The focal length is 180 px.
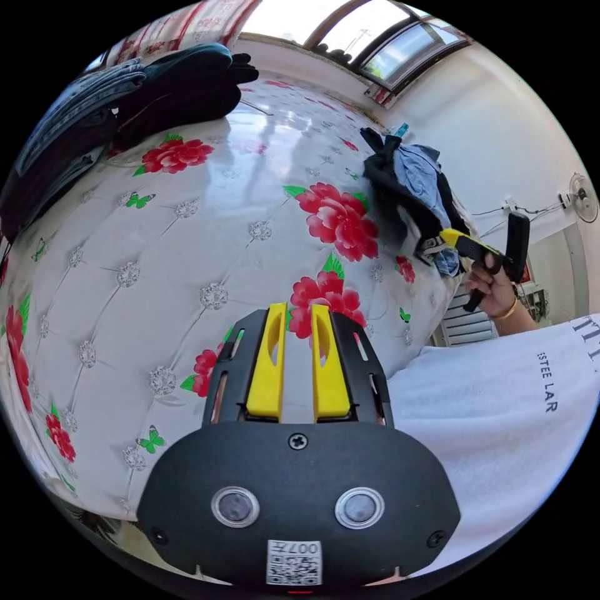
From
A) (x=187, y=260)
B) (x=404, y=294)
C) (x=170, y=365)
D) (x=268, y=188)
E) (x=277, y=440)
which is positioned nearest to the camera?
(x=277, y=440)

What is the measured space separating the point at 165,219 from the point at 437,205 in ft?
3.285

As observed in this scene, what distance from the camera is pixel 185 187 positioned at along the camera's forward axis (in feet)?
0.774

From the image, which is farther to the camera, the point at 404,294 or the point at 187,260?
the point at 404,294

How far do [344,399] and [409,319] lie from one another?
0.407 m

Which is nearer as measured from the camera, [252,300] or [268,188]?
[252,300]

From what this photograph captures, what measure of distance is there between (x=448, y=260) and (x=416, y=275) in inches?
11.56

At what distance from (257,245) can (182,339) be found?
0.179 metres

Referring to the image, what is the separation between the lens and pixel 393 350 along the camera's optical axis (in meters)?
0.336

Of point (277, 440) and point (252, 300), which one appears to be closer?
point (277, 440)

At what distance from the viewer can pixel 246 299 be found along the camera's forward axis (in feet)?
0.789

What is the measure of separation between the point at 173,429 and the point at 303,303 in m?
0.261

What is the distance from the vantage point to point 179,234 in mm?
217

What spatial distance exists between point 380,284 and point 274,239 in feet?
0.804

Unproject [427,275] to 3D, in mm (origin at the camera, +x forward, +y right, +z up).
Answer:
(500, 420, 100)

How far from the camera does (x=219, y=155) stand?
0.933ft

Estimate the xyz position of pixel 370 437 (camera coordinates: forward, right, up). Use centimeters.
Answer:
(4.6, 2.3, -4.4)

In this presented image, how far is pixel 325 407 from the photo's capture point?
0.204 ft

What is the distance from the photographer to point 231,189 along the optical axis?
0.901 ft

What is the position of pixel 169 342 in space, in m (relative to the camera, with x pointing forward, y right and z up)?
(0.184, -0.168, -0.047)

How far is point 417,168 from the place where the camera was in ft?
2.143

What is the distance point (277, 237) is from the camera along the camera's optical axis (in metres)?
0.287

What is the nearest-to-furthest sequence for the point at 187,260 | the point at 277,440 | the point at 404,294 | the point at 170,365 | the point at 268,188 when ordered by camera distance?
the point at 277,440
the point at 170,365
the point at 187,260
the point at 268,188
the point at 404,294
